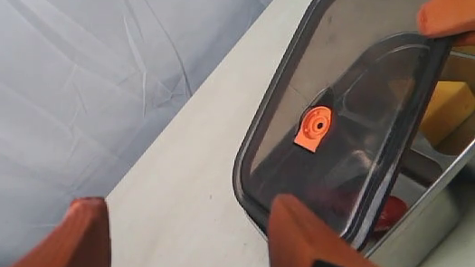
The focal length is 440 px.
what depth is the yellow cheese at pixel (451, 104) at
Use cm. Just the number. 34
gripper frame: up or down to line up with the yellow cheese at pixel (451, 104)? down
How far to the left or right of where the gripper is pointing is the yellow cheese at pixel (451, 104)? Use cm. right by 20
